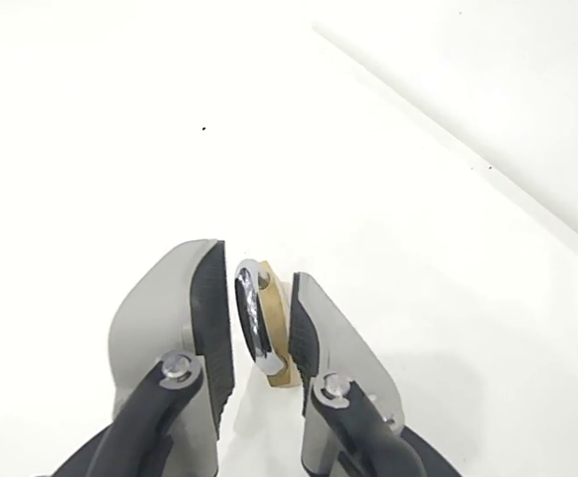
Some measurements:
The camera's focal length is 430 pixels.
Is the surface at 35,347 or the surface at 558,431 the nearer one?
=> The surface at 558,431, it seems.
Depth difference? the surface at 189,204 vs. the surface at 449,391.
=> The gap is 4.1 cm.
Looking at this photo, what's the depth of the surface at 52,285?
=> 19.8 cm from the camera.
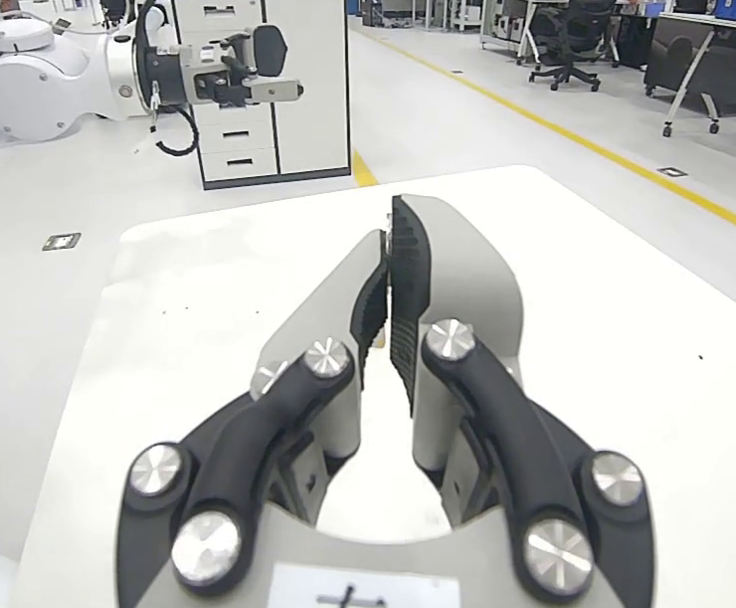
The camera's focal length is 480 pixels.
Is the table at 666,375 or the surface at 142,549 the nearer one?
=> The surface at 142,549, it seems.
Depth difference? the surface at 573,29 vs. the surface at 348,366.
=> The gap is 351.8 cm.
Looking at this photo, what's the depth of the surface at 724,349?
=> 39.1 cm from the camera.
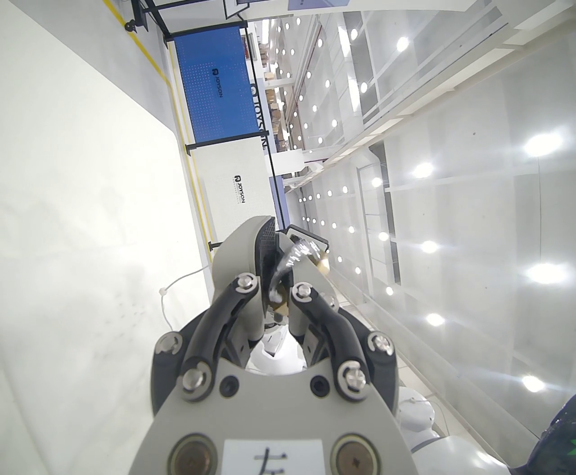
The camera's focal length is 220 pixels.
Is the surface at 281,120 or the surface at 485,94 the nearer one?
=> The surface at 485,94, it seems.
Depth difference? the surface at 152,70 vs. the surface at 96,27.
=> The gap is 86.0 cm.
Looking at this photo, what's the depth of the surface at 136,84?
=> 174.8 cm from the camera.
